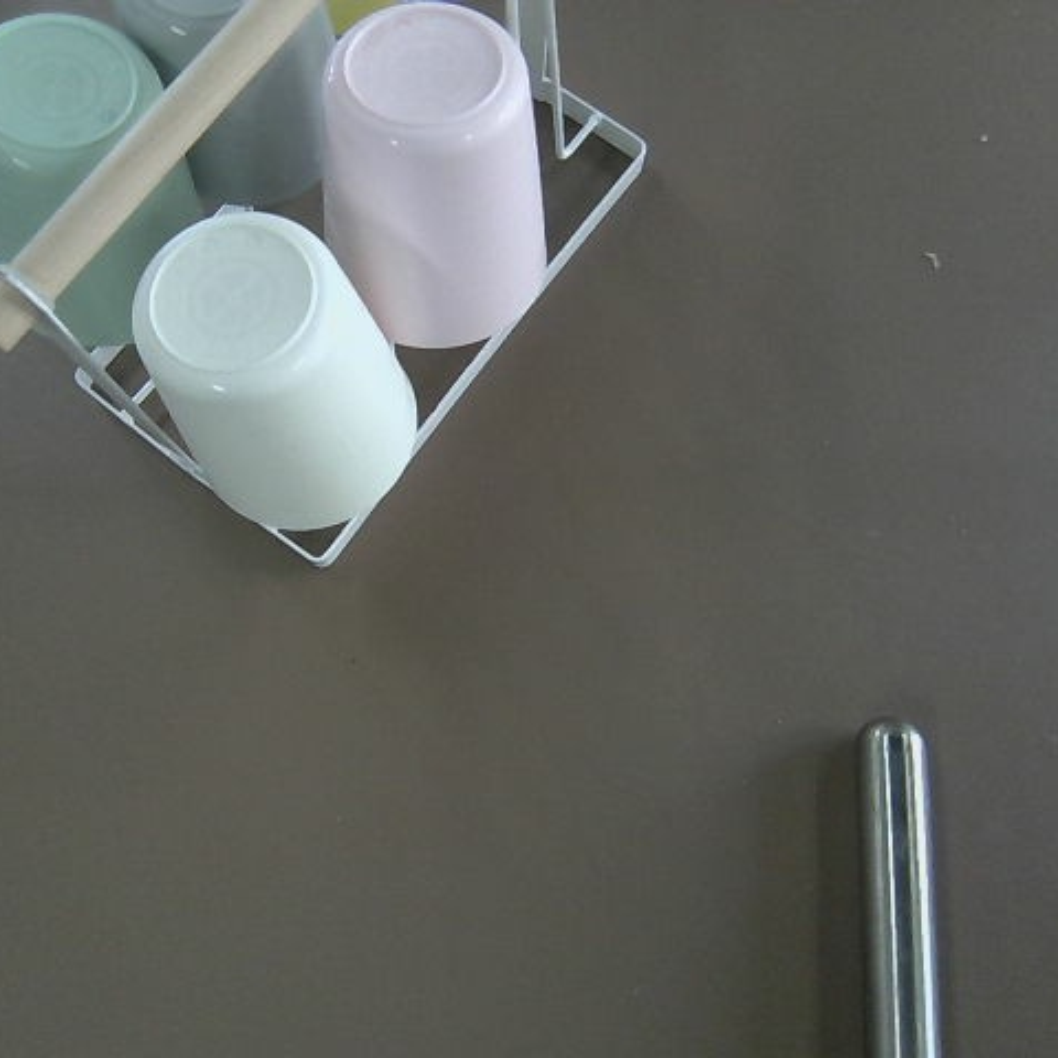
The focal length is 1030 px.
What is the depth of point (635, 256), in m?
0.439
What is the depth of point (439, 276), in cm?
31.1
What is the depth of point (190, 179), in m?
0.332
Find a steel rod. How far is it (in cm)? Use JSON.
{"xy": [898, 884], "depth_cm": 37.3}
